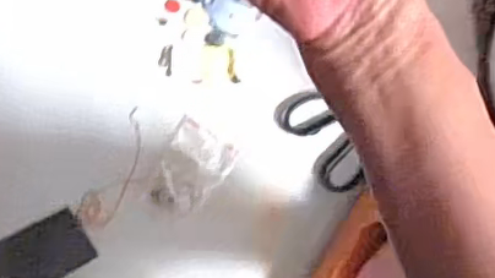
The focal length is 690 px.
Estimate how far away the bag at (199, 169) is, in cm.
62.7
